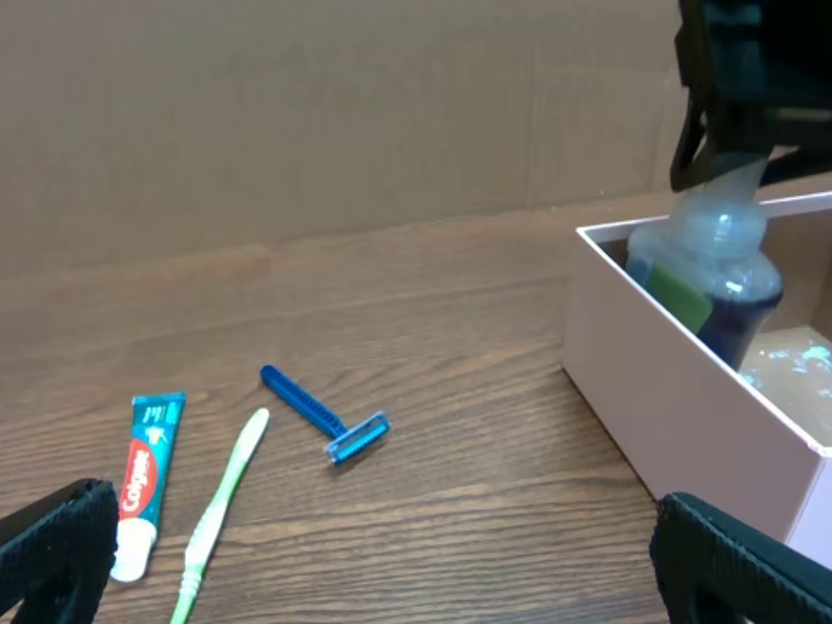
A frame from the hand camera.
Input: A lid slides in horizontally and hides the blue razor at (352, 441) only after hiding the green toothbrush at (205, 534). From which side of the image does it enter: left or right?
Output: left
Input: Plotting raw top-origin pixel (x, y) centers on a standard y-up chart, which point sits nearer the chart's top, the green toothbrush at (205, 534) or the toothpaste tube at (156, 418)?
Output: the green toothbrush
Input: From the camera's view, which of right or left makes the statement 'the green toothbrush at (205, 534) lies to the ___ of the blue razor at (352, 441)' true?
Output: left
